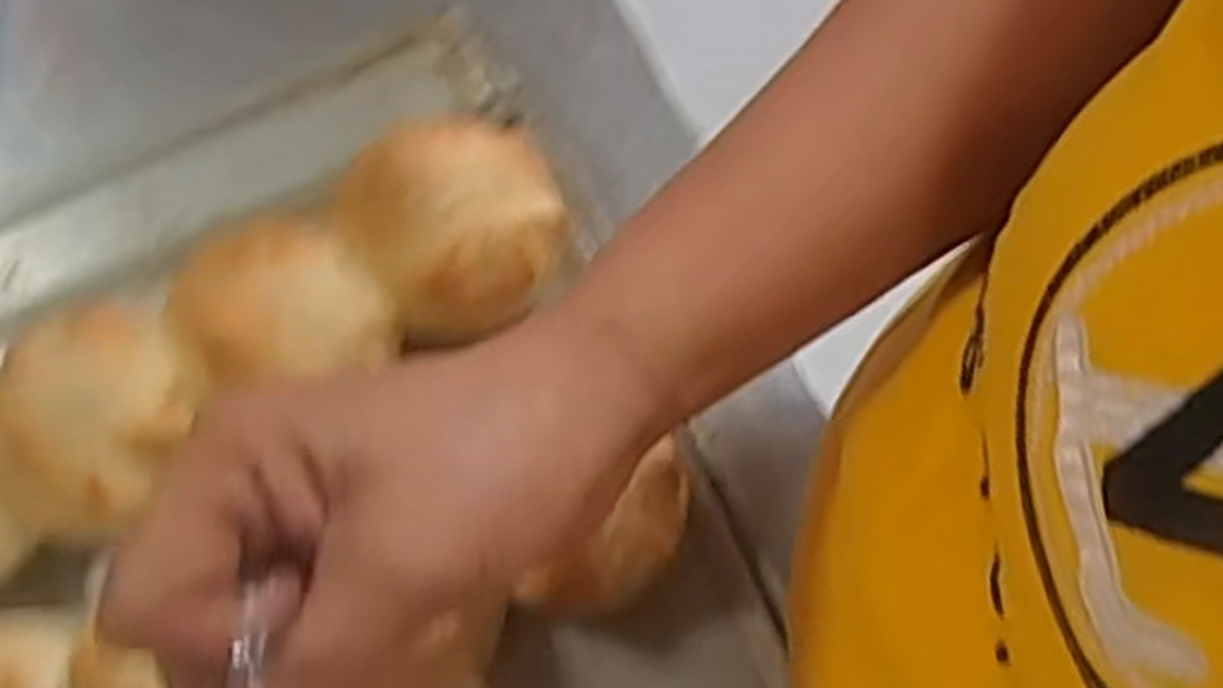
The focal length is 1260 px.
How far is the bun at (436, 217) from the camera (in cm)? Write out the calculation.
Opposite edges: (404, 123), (514, 323)
Physical size ≈ 8.3 cm
Size in the image = √((514 - 404)² + (323 - 123)²) = 228 px
Distance from the camera = focal length · physical size / size in the image = 1260 · 8.3 / 228 = 45.9 cm
